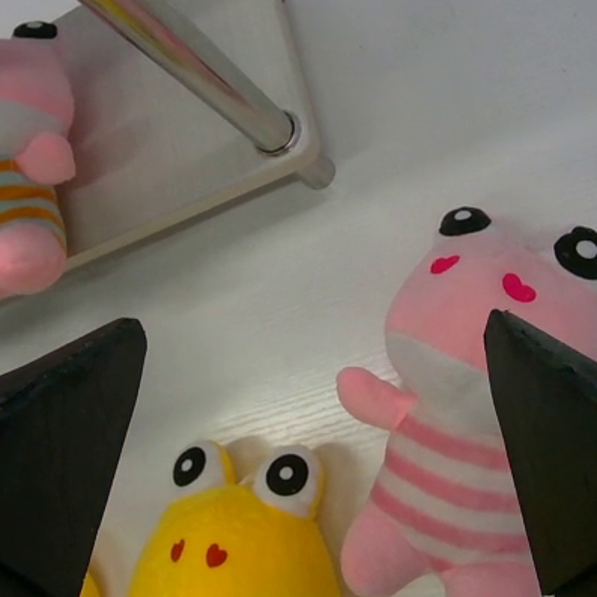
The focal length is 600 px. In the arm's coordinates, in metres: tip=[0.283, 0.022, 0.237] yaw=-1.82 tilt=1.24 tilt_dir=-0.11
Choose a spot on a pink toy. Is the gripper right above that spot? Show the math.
Pink toy: at (442, 513)
Where the gripper would land: (441, 384)
Offset right in the image ≈ -0.008 m
Offset up in the image ≈ -0.056 m
Image right, in the arm's axes = (cos(yaw), sin(yaw)) = (cos(-1.82), sin(-1.82)) = (-0.247, -0.969)
Image up, in the arm's axes = (-sin(yaw), cos(yaw)) = (0.969, -0.247)
Move = offset right × image right + offset up × image up = -0.008 × (-0.247, -0.969) + (-0.056) × (0.969, -0.247) = (-0.052, 0.022) m
Target = tip + move = (0.283, 0.022) + (-0.052, 0.022) = (0.231, 0.044) m
Distance to move = √((-0.052)² + 0.022²) = 0.056 m
Lined up (within 0.02 m)? 0.056 ≥ 0.02, so no
